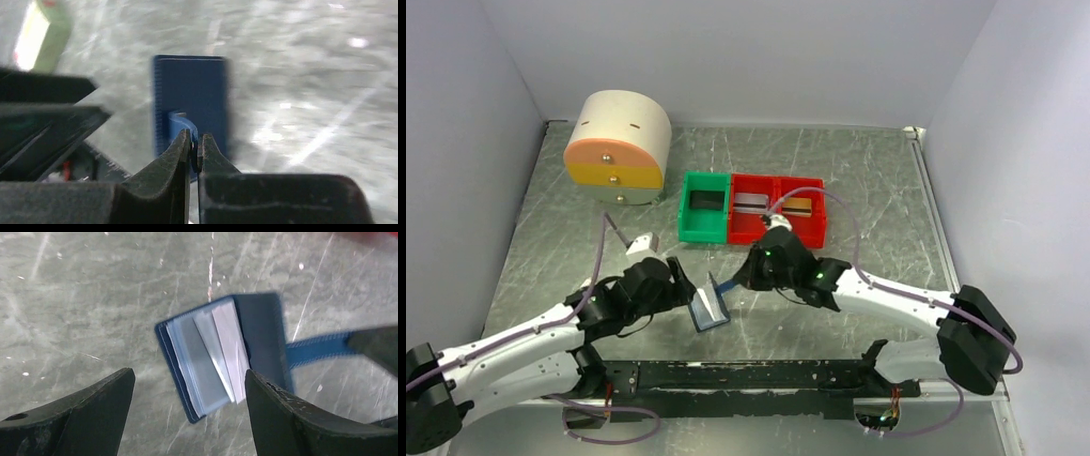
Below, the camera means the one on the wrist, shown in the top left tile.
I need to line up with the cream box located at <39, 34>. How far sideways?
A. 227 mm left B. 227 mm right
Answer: A
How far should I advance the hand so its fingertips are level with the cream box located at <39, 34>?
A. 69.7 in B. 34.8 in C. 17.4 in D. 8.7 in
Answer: D
